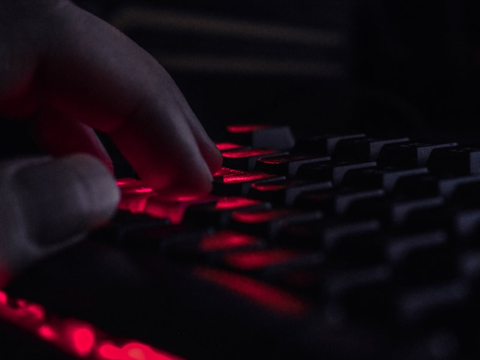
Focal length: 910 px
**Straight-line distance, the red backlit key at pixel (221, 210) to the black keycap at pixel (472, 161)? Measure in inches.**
about 2.4 inches

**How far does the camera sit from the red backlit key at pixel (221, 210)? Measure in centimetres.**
about 18.7 centimetres

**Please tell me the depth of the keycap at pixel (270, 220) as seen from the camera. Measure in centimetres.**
about 17.6 centimetres

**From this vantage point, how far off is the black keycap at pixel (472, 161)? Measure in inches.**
about 8.2 inches

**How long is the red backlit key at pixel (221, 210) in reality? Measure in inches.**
about 0.7 inches

